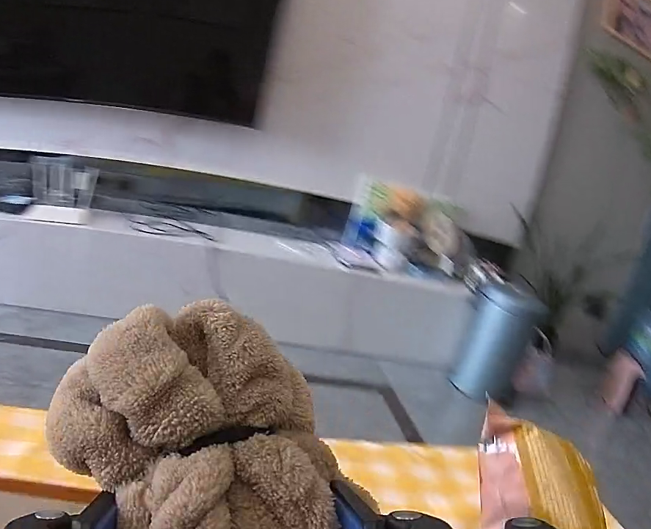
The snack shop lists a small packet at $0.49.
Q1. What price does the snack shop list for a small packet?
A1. The snack shop lists a small packet at $0.49.

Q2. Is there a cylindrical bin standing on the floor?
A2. Yes, there is.

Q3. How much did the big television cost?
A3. Can't tell from the photo.

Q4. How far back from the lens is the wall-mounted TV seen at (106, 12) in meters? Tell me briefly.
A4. Somewhere near 1.45 metres.

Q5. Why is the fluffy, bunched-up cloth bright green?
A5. It's brown, not green.

